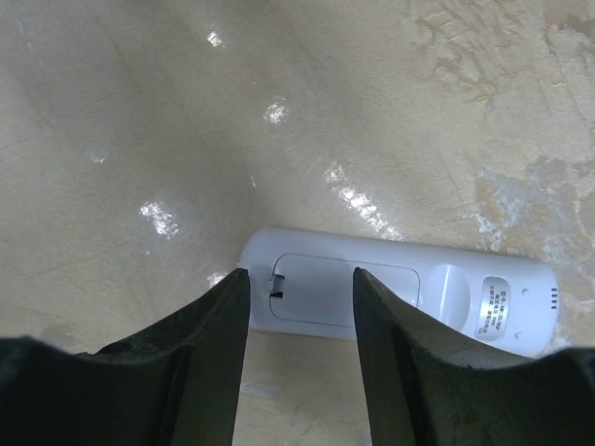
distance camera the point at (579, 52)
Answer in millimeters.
177 millimeters
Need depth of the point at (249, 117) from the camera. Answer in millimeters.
174 millimeters
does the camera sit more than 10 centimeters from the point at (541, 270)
yes
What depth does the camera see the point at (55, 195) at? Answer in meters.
0.174 meters
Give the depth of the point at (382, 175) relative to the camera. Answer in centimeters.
17.7 centimeters
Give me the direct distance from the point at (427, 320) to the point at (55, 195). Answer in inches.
6.6 inches
